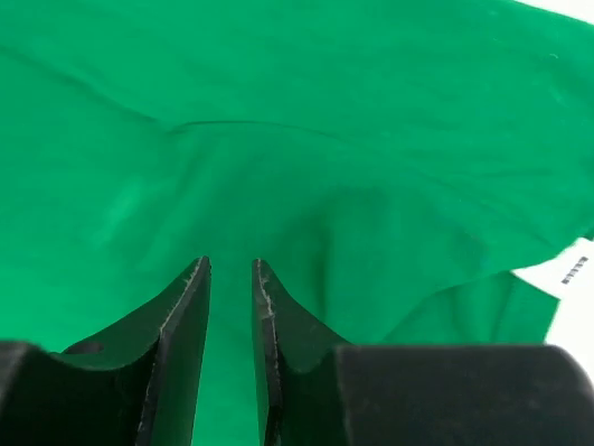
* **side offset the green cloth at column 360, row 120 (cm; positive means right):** +6
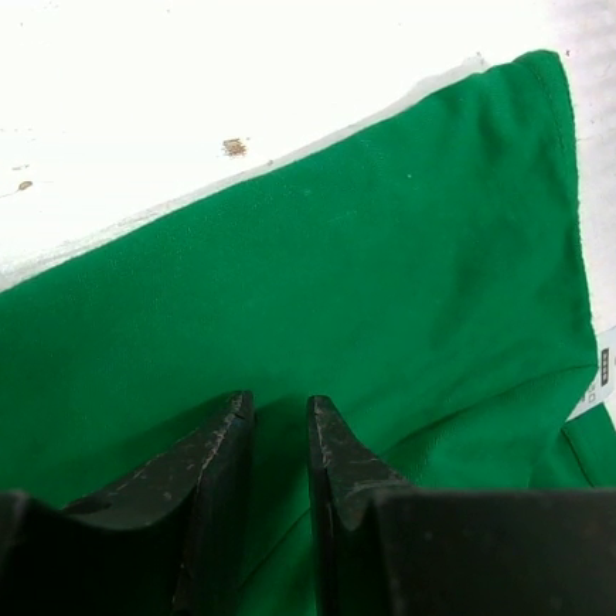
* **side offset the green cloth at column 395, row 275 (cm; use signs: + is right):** +4
